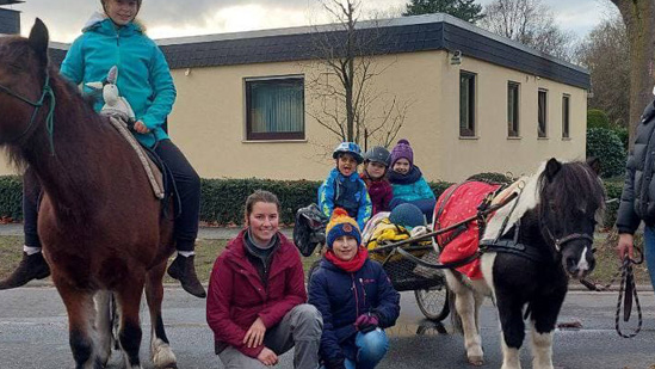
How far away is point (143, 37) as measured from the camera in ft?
17.4

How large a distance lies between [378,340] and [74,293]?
1957mm

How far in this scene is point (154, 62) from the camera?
5342 mm

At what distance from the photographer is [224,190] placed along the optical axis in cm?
1519

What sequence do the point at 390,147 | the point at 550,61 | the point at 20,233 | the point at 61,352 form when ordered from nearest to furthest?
1. the point at 61,352
2. the point at 20,233
3. the point at 390,147
4. the point at 550,61

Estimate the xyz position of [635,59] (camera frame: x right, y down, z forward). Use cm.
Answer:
(432, -176, 1089)

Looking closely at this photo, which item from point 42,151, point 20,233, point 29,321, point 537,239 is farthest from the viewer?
point 20,233

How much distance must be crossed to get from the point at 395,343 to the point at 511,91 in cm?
1697

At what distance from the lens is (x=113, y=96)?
4.84 m

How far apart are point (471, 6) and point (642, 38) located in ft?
149

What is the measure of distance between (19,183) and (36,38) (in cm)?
1311

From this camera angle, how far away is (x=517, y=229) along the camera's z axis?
16.2ft

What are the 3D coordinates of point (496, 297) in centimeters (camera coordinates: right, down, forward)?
(113, 76, 508)

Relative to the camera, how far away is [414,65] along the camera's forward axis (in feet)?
57.3

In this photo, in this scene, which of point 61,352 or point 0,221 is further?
point 0,221

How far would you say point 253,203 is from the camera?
15.9 ft

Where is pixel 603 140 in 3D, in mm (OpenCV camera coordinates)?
(10710, -1703, 29996)

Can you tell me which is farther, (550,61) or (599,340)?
(550,61)

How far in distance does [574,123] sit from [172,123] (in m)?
15.6

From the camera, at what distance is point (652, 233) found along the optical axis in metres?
4.48

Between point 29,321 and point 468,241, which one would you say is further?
point 29,321

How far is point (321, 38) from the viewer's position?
17606 millimetres

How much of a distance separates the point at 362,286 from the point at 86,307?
183 cm
